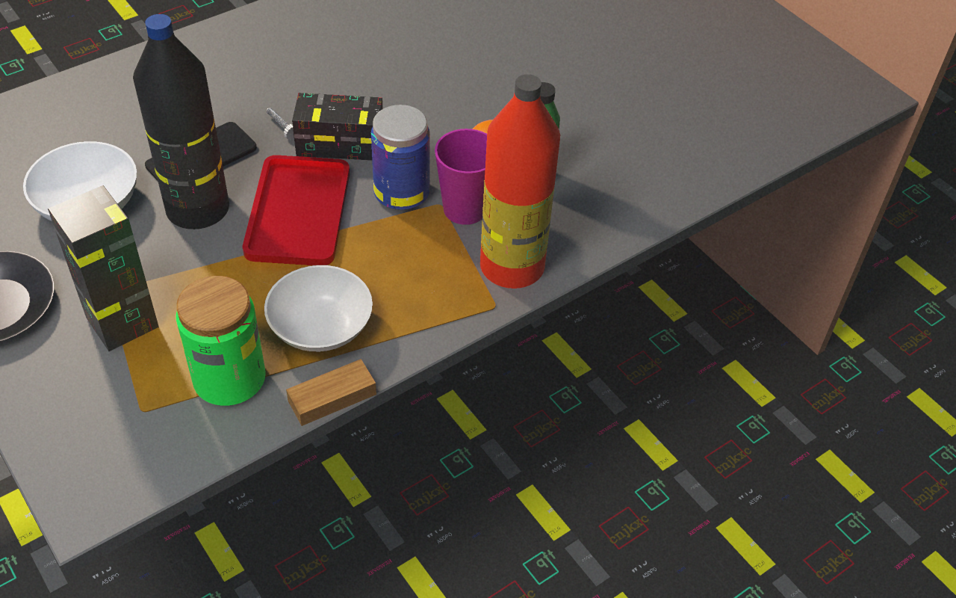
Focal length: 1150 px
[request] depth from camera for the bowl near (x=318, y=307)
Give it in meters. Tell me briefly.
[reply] Looking through the camera, the bowl near (x=318, y=307) is about 1.49 m away.
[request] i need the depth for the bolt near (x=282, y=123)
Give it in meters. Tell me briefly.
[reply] The estimated depth of the bolt near (x=282, y=123) from the camera is 1.70 m.
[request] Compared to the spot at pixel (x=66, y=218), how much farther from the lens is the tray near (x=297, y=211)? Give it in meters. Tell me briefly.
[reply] Depth-wise, the tray near (x=297, y=211) exceeds the spot at pixel (x=66, y=218) by 0.29 m.
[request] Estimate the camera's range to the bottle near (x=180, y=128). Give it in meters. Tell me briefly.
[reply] The distance between the lens and the bottle near (x=180, y=128) is 1.44 m.
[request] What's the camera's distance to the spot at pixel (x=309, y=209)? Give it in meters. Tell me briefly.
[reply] Relative to the camera, the spot at pixel (x=309, y=209) sits at a depth of 1.61 m.
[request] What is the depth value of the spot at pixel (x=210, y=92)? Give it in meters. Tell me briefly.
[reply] Seen from the camera, the spot at pixel (x=210, y=92) lies at a depth of 1.77 m.
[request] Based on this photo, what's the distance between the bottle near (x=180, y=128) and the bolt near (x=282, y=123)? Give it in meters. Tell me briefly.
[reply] distance from the bottle near (x=180, y=128) to the bolt near (x=282, y=123) is roughly 0.28 m
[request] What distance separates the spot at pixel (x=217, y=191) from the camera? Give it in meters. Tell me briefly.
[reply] Looking through the camera, the spot at pixel (x=217, y=191) is about 1.56 m away.
